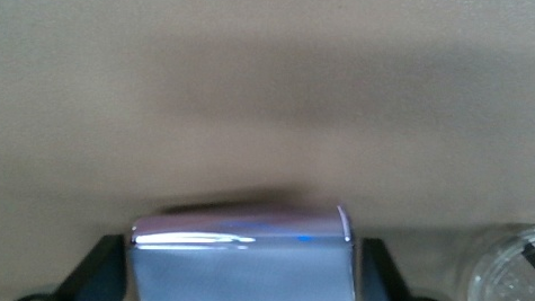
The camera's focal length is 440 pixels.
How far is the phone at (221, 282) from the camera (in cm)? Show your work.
Physical size ≈ 7.3 cm
Edges: (135, 282), (355, 282)
Apparent size = 355 − 135 = 220 px
Depth = focal length × physical size / apparent size = 440 × 7.3 / 220 = 14.6 cm
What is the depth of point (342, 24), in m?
0.158
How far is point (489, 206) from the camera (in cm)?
18.1
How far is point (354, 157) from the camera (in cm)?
17.0
